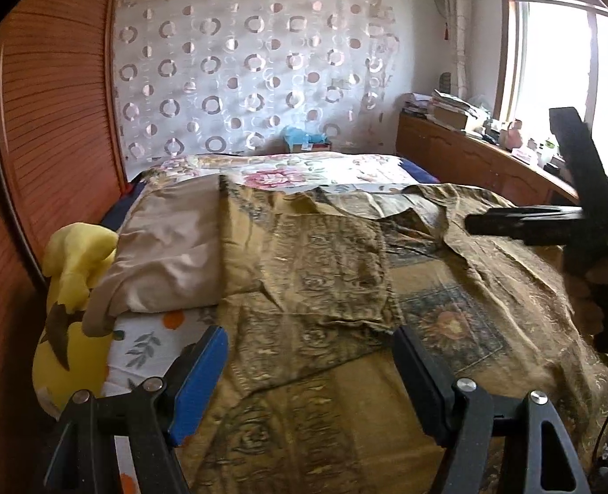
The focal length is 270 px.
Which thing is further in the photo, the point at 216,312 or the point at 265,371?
the point at 216,312

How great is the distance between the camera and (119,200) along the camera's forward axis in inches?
35.79

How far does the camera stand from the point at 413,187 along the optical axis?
0.437m

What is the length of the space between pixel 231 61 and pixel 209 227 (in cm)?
183.5

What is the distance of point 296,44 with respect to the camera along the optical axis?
5.106 feet

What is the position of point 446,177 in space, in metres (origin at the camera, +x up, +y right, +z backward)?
(0.492, 0.983, -1.684)

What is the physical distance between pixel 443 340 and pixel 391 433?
9.2 centimetres

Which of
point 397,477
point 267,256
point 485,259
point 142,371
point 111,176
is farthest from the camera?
point 111,176

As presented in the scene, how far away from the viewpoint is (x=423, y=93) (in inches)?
77.26

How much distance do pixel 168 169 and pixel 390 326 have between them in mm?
1234

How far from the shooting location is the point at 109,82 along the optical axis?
74.3 cm

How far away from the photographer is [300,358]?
6.90 inches

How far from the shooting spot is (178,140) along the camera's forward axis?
5.724ft

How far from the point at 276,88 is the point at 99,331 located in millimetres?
1954

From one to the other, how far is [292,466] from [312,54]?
84.29 inches

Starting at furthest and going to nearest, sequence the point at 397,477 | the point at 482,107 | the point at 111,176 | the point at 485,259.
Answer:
the point at 482,107 > the point at 111,176 > the point at 485,259 > the point at 397,477

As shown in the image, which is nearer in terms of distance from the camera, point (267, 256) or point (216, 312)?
point (216, 312)

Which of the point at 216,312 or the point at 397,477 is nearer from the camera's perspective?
the point at 397,477

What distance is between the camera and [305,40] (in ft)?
5.084

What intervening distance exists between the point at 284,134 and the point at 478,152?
1366mm

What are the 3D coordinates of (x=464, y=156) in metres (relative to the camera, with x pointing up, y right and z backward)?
(0.600, 1.031, -1.489)

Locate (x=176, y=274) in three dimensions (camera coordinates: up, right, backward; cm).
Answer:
(-2.2, -10.4, -20.5)

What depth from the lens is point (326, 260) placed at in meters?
0.268
